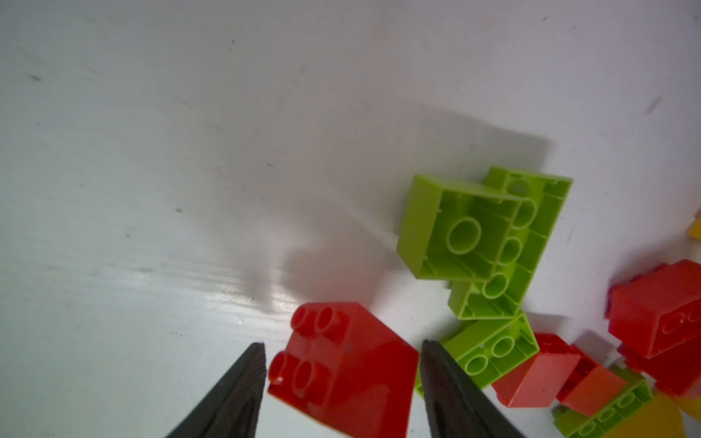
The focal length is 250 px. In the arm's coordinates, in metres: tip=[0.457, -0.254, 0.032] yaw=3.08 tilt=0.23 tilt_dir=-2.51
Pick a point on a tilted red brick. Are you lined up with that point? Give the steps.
Tilted red brick: at (352, 375)
Spot straight below the gripper: (343, 358)
Error right in the picture ≈ 0.001 m
Error up in the picture ≈ 0.007 m (measured parallel to the ground, though from here the point appears below the landing spot)
Picture right, in the arm's axes = (cos(yaw), sin(yaw)) = (cos(3.08), sin(3.08)) = (-0.998, 0.062)
Picture up, in the arm's axes = (-sin(yaw), cos(yaw)) = (-0.062, -0.998)
Move = error right × picture right + error up × picture up = 0.001 × (-0.998, 0.062) + 0.007 × (-0.062, -0.998) = (-0.001, -0.007) m
Target = tip + move = (0.457, -0.254) + (-0.001, -0.007) = (0.456, -0.261) m
Length of the move = √((-0.001)² + (-0.007)²) = 0.007 m
Lined up (within 0.02 m)? 0.007 < 0.02, so yes
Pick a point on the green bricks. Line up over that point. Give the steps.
Green bricks: at (463, 235)
Spot straight below the gripper: (343, 358)
Error right in the picture ≈ 0.045 m
Error up in the picture ≈ 0.043 m
Picture right, in the arm's axes = (cos(yaw), sin(yaw)) = (cos(3.08), sin(3.08)) = (-0.998, 0.062)
Picture up, in the arm's axes = (-sin(yaw), cos(yaw)) = (-0.062, -0.998)
Move = error right × picture right + error up × picture up = 0.045 × (-0.998, 0.062) + 0.043 × (-0.062, -0.998) = (-0.048, -0.040) m
Target = tip + move = (0.457, -0.254) + (-0.048, -0.040) = (0.409, -0.294) m
Length of the move = √((-0.048)² + (-0.040)²) = 0.062 m
Lined up to begin with (within 0.02 m)? 0.062 ≥ 0.02, so no
